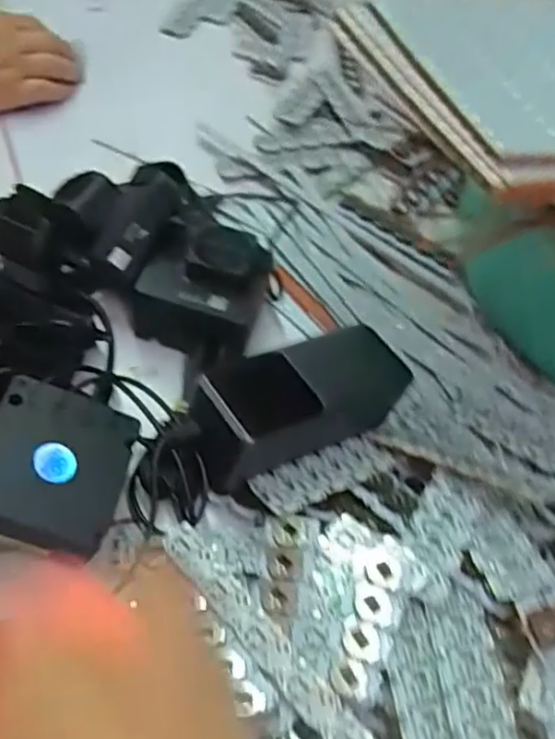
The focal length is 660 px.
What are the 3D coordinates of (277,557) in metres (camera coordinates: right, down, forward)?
(-0.001, 0.101, 0.339)

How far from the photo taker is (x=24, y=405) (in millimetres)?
324

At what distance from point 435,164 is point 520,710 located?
17.84 inches

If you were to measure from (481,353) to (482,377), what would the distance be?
0.024 meters

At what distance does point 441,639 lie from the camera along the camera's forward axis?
319 mm

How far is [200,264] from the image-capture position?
16.58 inches

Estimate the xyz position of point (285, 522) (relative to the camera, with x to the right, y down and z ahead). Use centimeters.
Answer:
(0.3, 8.5, 34.7)

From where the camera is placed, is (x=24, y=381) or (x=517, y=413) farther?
(x=517, y=413)

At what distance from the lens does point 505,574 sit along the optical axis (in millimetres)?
335

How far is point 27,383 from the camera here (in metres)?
0.330

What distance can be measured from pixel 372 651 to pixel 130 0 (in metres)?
0.715

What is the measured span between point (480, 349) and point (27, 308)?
0.303 meters

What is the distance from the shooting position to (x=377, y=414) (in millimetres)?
420

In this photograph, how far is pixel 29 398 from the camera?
0.327 m

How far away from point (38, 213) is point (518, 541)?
11.98 inches

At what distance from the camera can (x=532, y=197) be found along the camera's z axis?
29.6cm

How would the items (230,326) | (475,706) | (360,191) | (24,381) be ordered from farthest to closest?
(360,191)
(230,326)
(24,381)
(475,706)

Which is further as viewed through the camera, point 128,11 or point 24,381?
point 128,11

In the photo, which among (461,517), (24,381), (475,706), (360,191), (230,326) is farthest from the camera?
(360,191)

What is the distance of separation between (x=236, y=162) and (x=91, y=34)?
27.5 cm

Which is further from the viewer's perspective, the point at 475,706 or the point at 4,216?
the point at 4,216

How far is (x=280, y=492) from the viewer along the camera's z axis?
1.172 feet

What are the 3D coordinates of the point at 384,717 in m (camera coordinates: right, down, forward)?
(0.051, 0.170, 0.306)
